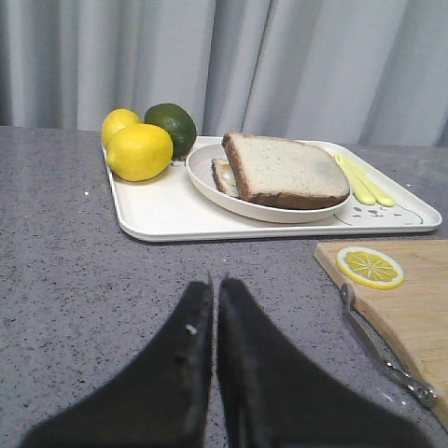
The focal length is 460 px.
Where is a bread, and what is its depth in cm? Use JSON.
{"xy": [281, 173], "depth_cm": 48.5}
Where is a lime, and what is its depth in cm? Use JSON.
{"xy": [167, 116], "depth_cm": 56.3}
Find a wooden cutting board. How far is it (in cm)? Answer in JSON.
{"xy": [444, 321], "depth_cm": 35.4}
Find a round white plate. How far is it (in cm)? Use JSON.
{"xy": [200, 158], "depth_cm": 58.1}
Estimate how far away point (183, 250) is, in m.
0.417
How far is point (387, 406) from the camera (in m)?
0.291
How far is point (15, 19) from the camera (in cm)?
55.9
